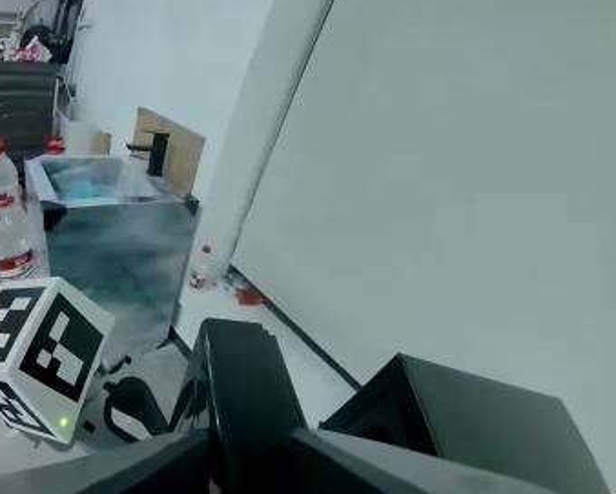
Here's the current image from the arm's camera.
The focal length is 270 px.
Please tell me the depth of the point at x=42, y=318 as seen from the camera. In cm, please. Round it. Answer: approximately 10 centimeters
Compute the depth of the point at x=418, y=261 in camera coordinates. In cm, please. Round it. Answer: approximately 81 centimeters
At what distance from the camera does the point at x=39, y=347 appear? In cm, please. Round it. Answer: approximately 10 centimeters
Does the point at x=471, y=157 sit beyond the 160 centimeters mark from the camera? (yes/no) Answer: no
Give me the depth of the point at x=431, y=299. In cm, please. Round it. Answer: approximately 80 centimeters
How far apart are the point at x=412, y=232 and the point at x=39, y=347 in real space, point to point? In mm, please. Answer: approximately 849 millimeters
